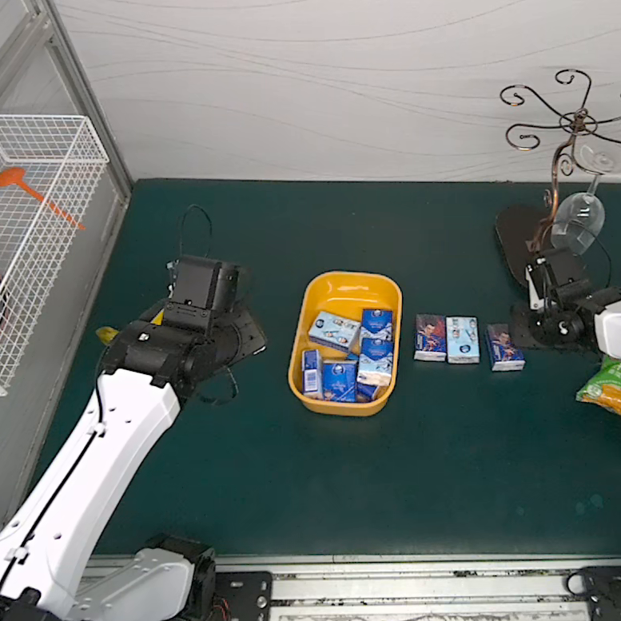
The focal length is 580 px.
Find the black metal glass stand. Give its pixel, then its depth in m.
(523, 235), 1.115 m
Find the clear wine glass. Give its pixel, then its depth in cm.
(578, 224), 90.7 cm
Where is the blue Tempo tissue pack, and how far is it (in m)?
(338, 379), 0.900 m
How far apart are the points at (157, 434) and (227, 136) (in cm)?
76.7
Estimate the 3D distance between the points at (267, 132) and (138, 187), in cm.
31.5
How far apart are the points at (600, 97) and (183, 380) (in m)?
0.735
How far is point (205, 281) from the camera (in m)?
0.595
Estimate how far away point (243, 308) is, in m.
0.715
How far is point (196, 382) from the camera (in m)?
0.552
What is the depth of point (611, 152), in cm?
80.6
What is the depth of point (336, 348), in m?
0.977
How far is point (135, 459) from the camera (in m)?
0.490
